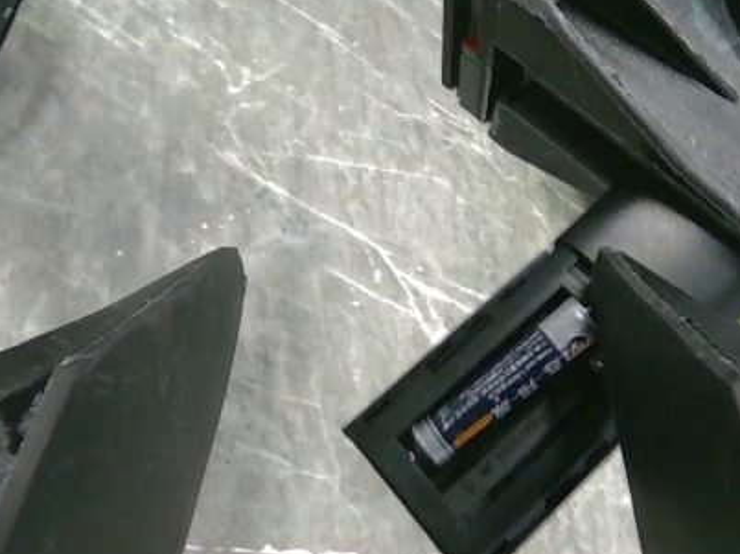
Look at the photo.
Q: What's the span of the dark battery along its longest direction? (Unit: cm) Format: JSON
A: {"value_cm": 4.3}
